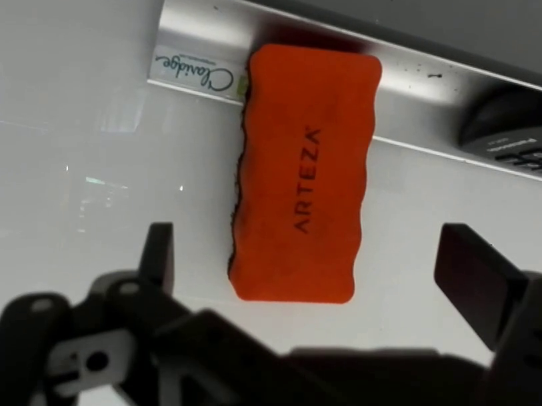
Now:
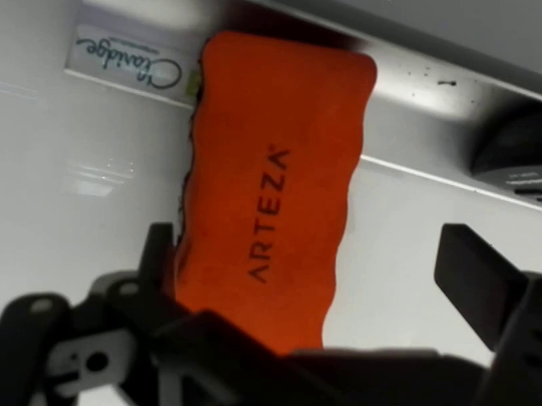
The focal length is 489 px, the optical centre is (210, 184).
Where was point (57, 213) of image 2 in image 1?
[136, 194]
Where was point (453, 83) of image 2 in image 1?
[439, 75]
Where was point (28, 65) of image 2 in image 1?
[116, 79]
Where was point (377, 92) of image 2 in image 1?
[383, 85]
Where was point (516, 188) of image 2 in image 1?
[495, 155]
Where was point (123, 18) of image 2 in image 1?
[190, 39]
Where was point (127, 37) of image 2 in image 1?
[192, 53]
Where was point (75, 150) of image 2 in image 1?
[150, 143]
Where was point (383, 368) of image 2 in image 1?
on the gripper
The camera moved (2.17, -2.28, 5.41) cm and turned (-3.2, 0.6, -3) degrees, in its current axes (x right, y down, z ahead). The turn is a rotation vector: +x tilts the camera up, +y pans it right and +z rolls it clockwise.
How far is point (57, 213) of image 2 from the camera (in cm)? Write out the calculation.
Match in image 1: (136, 194)
Lens distortion: small
Corrected for the turn = (136, 194) rotated by (3.2, -0.6, 3) degrees = (131, 163)
Disparity in x = 131 - 57 = 74 px
Pixels from centre = 131 - 210 = -79 px
Depth = (focal length × move right - pixels from centre × move ahead) / disparity = (489 × 2.17 - (-79) × 5.41) / 74 = (1061.13 - (-427.39)) / 74 = 1488.52 / 74 = 20.1 cm
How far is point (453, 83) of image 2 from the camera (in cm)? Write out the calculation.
Match in image 1: (439, 75)
Lens distortion: small
Corrected for the turn = (439, 75) rotated by (3.2, -0.6, 3) degrees = (442, 59)
Disparity in y = 59 - 83 = -24 px
Pixels from centre = 59 - 184 = -125 px
Depth = (focal length × move down - pixels from centre × move ahead) / disparity = (489 × (-2.28) - (-125) × 5.41) / (-24) = (-1114.92 - (-676.25)) / (-24) = -438.67 / (-24) = 18.3 cm
